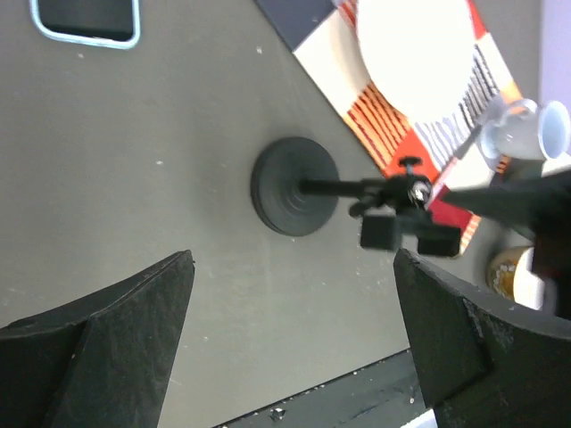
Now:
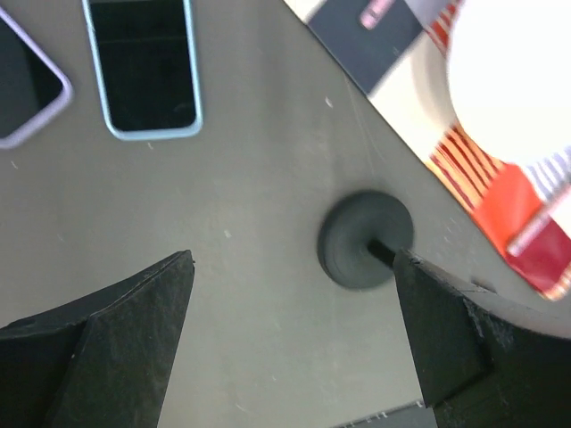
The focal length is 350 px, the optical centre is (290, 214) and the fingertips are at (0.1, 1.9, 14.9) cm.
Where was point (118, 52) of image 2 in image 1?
out of view
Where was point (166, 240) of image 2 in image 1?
[100, 161]
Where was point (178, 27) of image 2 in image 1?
out of view
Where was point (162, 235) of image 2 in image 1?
[96, 155]
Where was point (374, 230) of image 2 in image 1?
[303, 172]
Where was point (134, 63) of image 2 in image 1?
out of view
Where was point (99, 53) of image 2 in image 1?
out of view
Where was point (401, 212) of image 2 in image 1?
[326, 157]
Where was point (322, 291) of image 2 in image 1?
[255, 236]
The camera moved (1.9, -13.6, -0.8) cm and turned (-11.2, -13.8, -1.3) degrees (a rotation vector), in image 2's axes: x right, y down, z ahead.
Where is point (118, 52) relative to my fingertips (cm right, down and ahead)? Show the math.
Match in image 1: out of view, so can't triangulate
Depth by eye ≈ 26.9 cm
Right of the camera ≈ -13.4 cm
Down from the camera ≈ -12.7 cm
From the fingertips = (right, down, depth) - fingertips = (-13.4, -12.7, 26.9) - (0.1, 1.9, 14.9) = (-13.5, -14.6, 12.0) cm
If I closed now, would that point be between the fingertips? no
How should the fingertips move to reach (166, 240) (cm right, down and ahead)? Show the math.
Match in image 1: (100, 161)
Lens distortion: small
With the camera's turn undone = (100, 161) rotated by (11.2, 13.8, 1.3) degrees = (194, 93)
Shift in y = 93 - 240 = -147 px
Pixels from centre = 93 - 214 = -121 px
Depth = (focal length · move down - pixels from centre · move ahead) / shift = (350 · (-13.6) - (-121) · (-0.8)) / (-147) = (-4760 - 96.8) / (-147) = -4856.8 / (-147) = 33.0 cm
Right of the camera = (x - centre x) · depth / focal length = (166 - 290) · 33.0 / 350 = -11.7 cm
Down from the camera = (y - centre y) · depth / focal length = (240 - 214) · 33.0 / 350 = 2.5 cm
From the fingertips = (right, down, depth) - fingertips = (-11.7, 2.5, 33.0) - (0.1, 1.9, 14.9) = (-11.8, 0.6, 18.1) cm
If I closed now, would that point be between the fingertips? no
